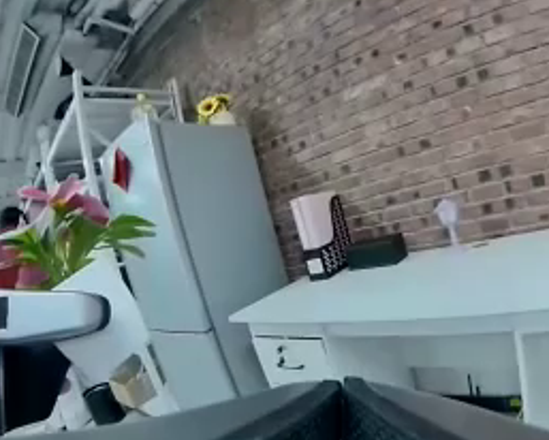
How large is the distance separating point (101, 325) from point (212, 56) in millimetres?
1959

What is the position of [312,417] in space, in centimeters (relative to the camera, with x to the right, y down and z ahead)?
(0.9, 5.8, 8.6)

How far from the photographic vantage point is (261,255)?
4.937ft

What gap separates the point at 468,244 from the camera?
1021 millimetres

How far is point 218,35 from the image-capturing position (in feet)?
5.85

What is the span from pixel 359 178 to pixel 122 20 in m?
2.04

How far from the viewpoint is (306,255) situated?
125.5 cm

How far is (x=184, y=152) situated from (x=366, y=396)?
1.34 meters

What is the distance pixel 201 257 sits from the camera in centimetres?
127.9

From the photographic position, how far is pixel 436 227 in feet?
3.71

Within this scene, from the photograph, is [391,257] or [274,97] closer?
[391,257]

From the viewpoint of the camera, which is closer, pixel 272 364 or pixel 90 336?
pixel 90 336

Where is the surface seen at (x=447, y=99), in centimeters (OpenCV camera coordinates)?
(61.6, -45.2, 102.2)

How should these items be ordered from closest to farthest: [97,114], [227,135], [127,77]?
[227,135], [97,114], [127,77]

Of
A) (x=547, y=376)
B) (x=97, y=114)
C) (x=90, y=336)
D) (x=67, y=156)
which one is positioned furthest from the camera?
(x=67, y=156)

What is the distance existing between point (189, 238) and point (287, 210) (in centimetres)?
55.4

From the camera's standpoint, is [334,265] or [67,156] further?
[67,156]

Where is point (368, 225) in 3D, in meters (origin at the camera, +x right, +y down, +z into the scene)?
(0.399, 0.023, 1.334)

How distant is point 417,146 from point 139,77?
2.28 meters

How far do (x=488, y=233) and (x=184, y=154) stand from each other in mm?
1223

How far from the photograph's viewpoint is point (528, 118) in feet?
2.76

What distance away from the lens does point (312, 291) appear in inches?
44.00

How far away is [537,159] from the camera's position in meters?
0.84
